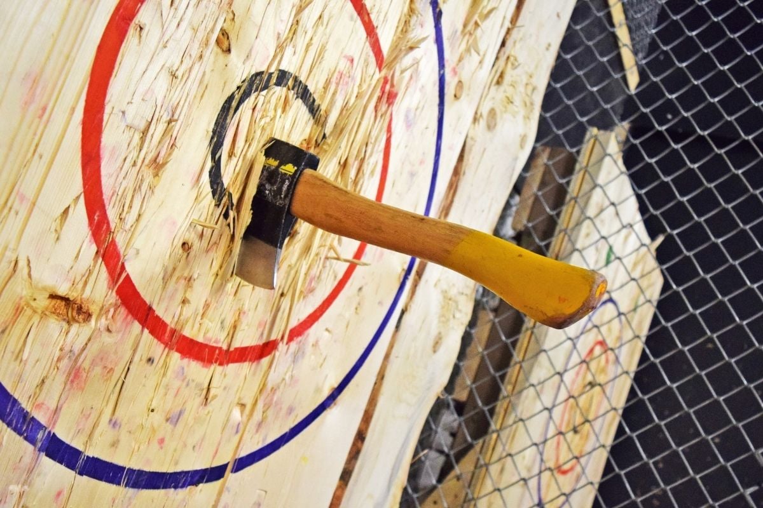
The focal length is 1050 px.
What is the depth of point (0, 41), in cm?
80.6
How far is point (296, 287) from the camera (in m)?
1.154
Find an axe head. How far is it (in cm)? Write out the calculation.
Location: (271, 213)
Edge pixels: (252, 282), (289, 144)
Apparent size = sqrt((289 - 252)^2 + (282 - 144)^2) = 143 px
Actual size: about 13.6 cm
Depth = focal length * actual size / apparent size = 1050 * 13.6 / 143 = 99.9 cm
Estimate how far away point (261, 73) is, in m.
1.029
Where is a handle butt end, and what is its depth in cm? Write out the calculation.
Location: (584, 306)
Edge pixels: (552, 327), (606, 282)
Apparent size = sqrt((606 - 552)^2 + (327 - 282)^2) = 70 px
Actual size: about 5.9 cm
Depth = focal length * actual size / apparent size = 1050 * 5.9 / 70 = 88.5 cm
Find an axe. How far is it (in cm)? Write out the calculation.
Location: (404, 236)
Edge pixels: (254, 197), (599, 297)
Apparent size = sqrt((599 - 254)^2 + (297 - 197)^2) = 359 px
Actual size: about 32.3 cm
Depth = focal length * actual size / apparent size = 1050 * 32.3 / 359 = 94.5 cm
